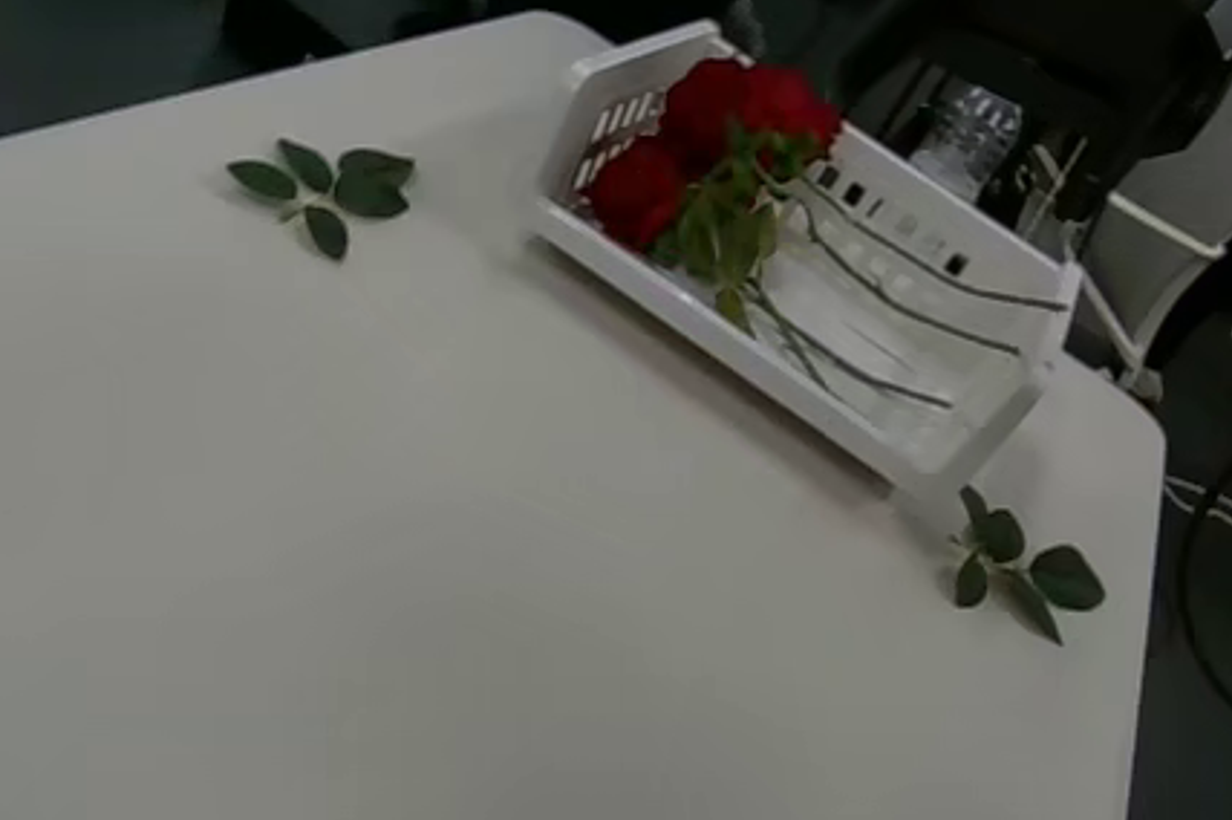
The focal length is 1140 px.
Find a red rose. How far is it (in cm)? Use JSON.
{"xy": [639, 194], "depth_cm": 78.7}
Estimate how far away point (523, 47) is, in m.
1.01
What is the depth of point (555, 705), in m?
0.51
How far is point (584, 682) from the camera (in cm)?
52.5
